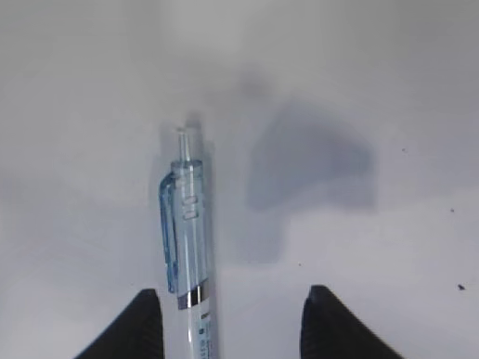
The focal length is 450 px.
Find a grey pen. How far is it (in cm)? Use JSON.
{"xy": [182, 185], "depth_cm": 15.4}
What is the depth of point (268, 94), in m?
0.154
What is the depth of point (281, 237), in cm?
16.4
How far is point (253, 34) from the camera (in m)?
0.150
